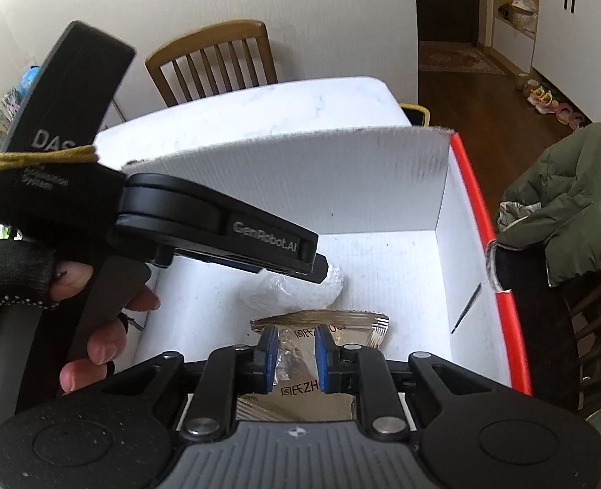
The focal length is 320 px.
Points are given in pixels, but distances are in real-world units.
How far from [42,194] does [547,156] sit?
668mm

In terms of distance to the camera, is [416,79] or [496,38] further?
[496,38]

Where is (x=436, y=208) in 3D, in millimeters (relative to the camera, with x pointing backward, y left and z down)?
(-248, -113, -31)

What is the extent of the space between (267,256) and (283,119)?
35.4 centimetres

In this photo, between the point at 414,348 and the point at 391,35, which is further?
the point at 391,35

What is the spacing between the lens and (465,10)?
6.255 feet

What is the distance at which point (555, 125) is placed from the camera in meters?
1.430

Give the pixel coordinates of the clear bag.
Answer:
(300, 290)

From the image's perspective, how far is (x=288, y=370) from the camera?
7.01 inches

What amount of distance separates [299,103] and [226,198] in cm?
39.4

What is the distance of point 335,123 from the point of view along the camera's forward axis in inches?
15.72

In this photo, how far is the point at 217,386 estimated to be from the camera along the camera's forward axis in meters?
0.069

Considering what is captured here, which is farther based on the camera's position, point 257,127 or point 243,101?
point 243,101

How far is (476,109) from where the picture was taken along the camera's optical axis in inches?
63.22

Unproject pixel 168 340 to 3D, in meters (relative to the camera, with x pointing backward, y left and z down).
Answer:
(-0.255, 0.116, 0.084)

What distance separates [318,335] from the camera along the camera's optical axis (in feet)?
0.382

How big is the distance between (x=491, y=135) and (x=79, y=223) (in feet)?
6.106

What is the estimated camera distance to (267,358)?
0.093 meters
